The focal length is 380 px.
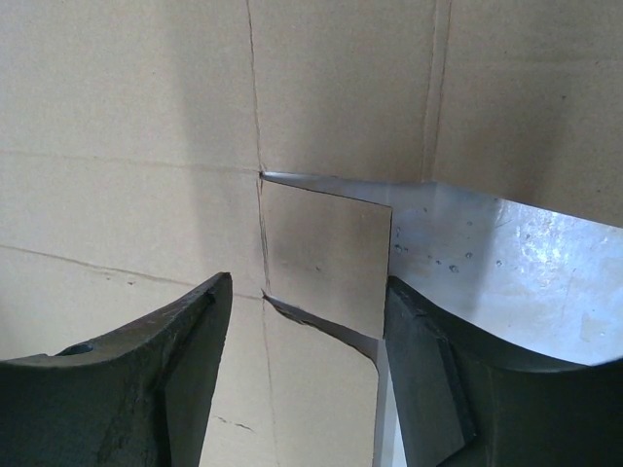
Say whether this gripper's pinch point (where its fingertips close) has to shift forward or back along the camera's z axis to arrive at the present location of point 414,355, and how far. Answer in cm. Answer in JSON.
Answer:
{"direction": "back", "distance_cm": 4.4}

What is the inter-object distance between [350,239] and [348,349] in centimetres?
5.4

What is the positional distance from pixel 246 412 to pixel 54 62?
198mm

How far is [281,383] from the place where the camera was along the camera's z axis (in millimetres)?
195

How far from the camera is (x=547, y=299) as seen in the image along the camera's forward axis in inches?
5.18

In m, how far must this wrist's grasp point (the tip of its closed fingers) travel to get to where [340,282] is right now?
0.018

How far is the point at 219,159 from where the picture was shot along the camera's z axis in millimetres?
155

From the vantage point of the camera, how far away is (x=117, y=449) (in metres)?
0.067

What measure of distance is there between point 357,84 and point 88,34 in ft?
0.377

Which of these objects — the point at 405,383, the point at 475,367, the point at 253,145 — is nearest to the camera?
the point at 475,367

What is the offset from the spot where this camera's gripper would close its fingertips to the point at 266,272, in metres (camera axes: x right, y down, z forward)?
(-0.016, -0.004, 0.022)

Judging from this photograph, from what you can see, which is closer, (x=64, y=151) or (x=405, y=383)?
(x=405, y=383)

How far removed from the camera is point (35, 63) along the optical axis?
17.0 cm

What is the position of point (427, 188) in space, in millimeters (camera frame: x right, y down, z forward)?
(40, -17, 131)

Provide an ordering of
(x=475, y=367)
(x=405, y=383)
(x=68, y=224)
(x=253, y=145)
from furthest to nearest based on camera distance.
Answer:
(x=68, y=224), (x=253, y=145), (x=405, y=383), (x=475, y=367)

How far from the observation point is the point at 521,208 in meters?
0.123

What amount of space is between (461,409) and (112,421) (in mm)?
63

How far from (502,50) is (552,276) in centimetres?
7.5

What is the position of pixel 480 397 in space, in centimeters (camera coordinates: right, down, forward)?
(2.9, 2.8, 6.5)

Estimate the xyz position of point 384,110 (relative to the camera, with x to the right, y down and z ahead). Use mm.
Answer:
(24, -42, 126)

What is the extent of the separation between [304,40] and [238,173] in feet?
0.185

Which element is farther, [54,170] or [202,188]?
[54,170]

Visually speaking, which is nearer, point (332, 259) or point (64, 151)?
point (332, 259)

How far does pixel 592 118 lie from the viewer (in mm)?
107

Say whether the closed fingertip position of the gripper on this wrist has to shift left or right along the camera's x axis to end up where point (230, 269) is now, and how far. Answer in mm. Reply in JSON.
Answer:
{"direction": "left", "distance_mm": 34}

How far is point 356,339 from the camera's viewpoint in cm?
16.8

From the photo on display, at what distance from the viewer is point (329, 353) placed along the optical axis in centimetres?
17.6
